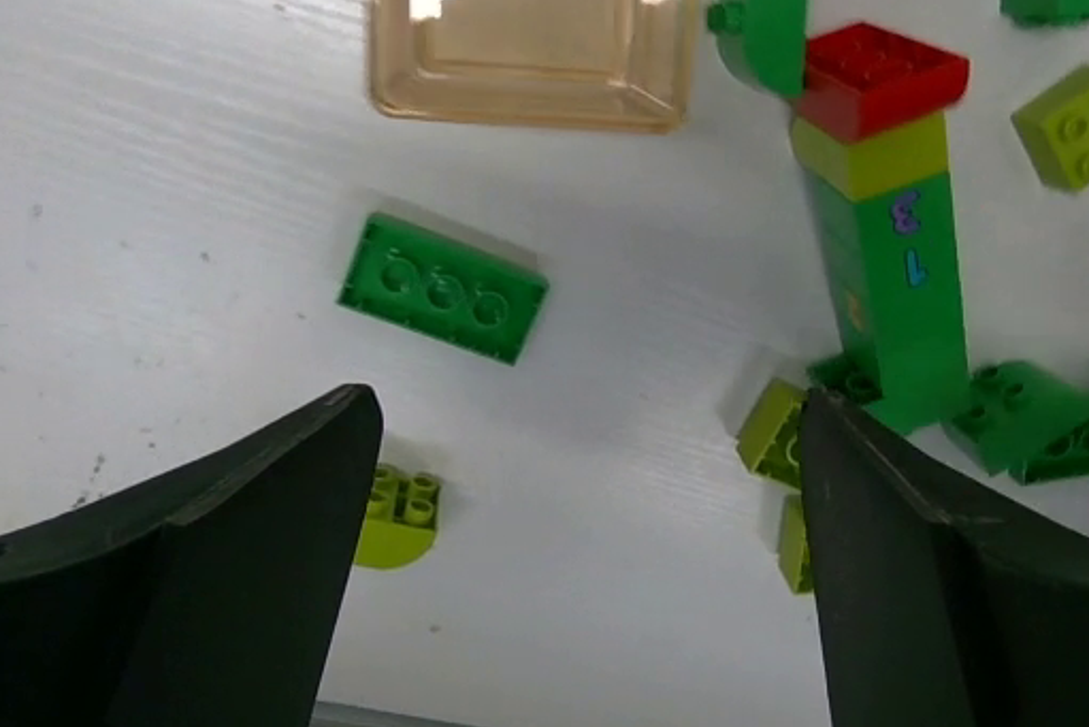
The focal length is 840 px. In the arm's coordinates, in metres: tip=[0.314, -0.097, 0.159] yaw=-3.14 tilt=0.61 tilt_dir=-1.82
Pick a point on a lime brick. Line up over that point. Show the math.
Lime brick: pixel (1081, 126)
Spot straight below the gripper: (516, 239)
Offset right in the picture ~ 0.189 m
Offset up in the picture ~ 0.040 m
Picture right, in the arm's axes = (cos(yaw), sin(yaw)) = (cos(-3.14), sin(-3.14)) = (-1.000, -0.002)
Picture up, in the arm's axes = (-sin(yaw), cos(yaw)) = (0.002, -1.000)
Move = offset right * picture right + offset up * picture up = 0.189 * (-1.000, -0.002) + 0.040 * (0.002, -1.000) = (-0.189, -0.040) m
Target = tip + move = (0.314, -0.097) + (-0.189, -0.040) = (0.125, -0.137) m
Distance to move = sqrt((-0.189)**2 + (-0.040)**2) = 0.193 m
Already lined up (within 0.02 m)? 0.193 >= 0.02, so no
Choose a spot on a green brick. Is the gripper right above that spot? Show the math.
Green brick: pixel (414, 276)
Spot straight below the gripper: (516, 239)
Offset right in the picture ~ -0.034 m
Offset up in the picture ~ -0.009 m
Picture right, in the arm's axes = (cos(yaw), sin(yaw)) = (cos(-3.14), sin(-3.14)) = (-1.000, -0.002)
Picture up, in the arm's axes = (-sin(yaw), cos(yaw)) = (0.002, -1.000)
Move = offset right * picture right + offset up * picture up = -0.034 * (-1.000, -0.002) + (-0.009) * (0.002, -1.000) = (0.034, 0.009) m
Target = tip + move = (0.314, -0.097) + (0.034, 0.009) = (0.348, -0.088) m
Distance to move = sqrt(0.034**2 + 0.009**2) = 0.035 m
Lined up (within 0.02 m)? 0.035 >= 0.02, so no
